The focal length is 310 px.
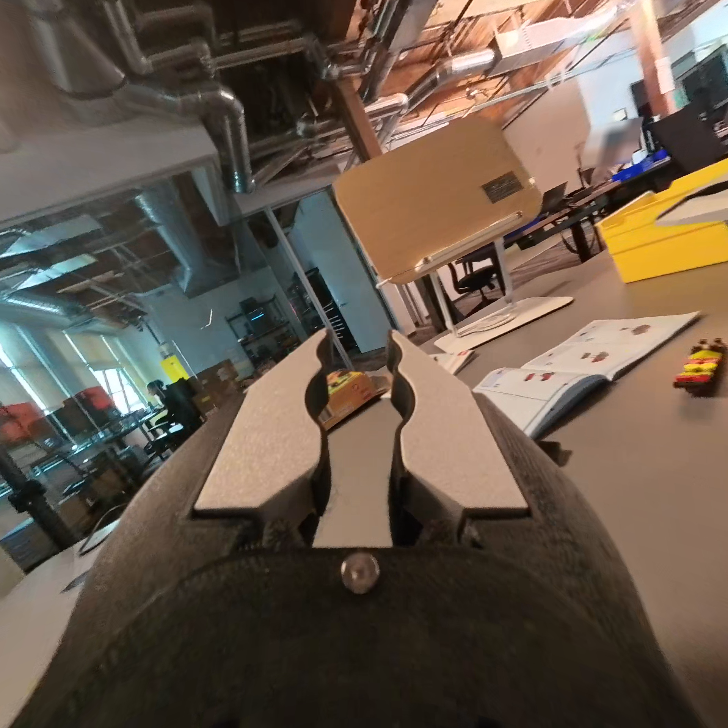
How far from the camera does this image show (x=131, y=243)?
4.09m

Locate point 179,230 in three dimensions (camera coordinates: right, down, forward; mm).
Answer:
(-2466, -1778, 4075)

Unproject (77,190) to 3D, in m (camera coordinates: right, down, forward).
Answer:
(-2.059, -1.249, 2.195)

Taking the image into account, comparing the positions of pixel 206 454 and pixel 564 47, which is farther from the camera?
pixel 564 47

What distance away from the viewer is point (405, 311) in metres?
4.66

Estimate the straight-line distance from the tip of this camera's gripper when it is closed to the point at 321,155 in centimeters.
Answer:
464.7

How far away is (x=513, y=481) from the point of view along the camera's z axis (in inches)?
2.72

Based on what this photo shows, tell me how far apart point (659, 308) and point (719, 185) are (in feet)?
0.46

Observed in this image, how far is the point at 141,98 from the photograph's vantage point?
211.6cm

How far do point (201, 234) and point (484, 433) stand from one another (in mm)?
5263

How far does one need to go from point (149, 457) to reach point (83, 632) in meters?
5.52

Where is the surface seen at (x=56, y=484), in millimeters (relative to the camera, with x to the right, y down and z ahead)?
(-3427, 1338, 3406)

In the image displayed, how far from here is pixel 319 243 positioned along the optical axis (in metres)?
4.75

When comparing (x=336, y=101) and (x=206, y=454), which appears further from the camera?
(x=336, y=101)

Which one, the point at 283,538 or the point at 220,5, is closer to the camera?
the point at 283,538

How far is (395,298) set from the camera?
4.59m

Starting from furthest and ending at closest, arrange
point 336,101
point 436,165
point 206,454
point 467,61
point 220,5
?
point 467,61, point 336,101, point 220,5, point 436,165, point 206,454

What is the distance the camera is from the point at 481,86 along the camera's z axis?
460.9 centimetres

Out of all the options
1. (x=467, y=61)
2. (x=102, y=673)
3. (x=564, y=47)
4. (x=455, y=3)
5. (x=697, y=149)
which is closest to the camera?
(x=102, y=673)

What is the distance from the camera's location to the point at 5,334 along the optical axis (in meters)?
4.30

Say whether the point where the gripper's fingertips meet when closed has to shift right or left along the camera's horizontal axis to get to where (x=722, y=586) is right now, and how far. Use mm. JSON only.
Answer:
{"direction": "right", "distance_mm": 141}

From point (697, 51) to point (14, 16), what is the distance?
760.7cm

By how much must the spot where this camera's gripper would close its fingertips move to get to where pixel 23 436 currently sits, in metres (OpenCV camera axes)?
(-3.244, 0.710, 2.756)

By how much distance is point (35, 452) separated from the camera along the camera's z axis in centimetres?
262.7

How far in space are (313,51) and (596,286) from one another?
3.18m

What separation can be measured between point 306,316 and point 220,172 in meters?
2.45

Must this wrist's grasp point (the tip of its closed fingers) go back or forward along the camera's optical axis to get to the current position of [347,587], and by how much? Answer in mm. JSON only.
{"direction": "back", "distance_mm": 103}
